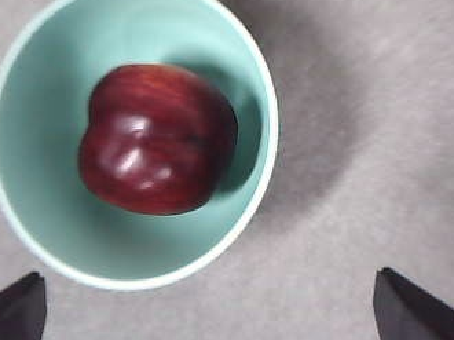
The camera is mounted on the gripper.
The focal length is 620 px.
gripper aperture needed for the plum? Answer in a sentence.
Answer:
It's about 5.7 cm across.
Can you tell how far the bowl is from the camera? Tell me briefly.
Answer:
Estimated at 26.6 cm.
Calculate the distance from the plum at x=156, y=136 to the bowl at x=39, y=207. Tell me briefly.
Answer:
Close to 6.9 cm.
